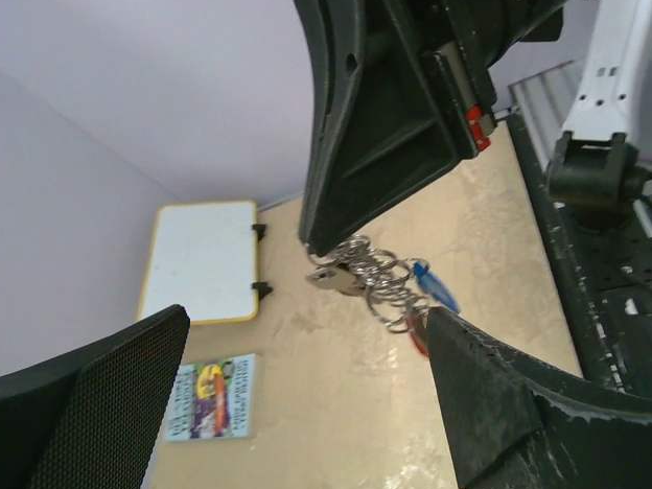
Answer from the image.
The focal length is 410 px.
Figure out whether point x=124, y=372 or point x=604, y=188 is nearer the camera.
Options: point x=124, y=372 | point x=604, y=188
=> point x=124, y=372
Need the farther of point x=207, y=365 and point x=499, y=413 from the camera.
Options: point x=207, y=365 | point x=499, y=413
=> point x=207, y=365
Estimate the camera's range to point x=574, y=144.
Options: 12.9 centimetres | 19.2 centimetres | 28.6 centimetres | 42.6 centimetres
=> 42.6 centimetres
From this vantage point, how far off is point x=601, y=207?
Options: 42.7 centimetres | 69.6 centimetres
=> 42.7 centimetres
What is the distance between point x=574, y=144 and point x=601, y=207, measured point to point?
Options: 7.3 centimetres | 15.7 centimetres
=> 7.3 centimetres
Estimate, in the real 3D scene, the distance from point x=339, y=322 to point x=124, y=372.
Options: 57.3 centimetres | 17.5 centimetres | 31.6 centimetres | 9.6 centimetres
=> 57.3 centimetres
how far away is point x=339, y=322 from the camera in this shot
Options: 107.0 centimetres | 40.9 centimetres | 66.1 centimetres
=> 66.1 centimetres
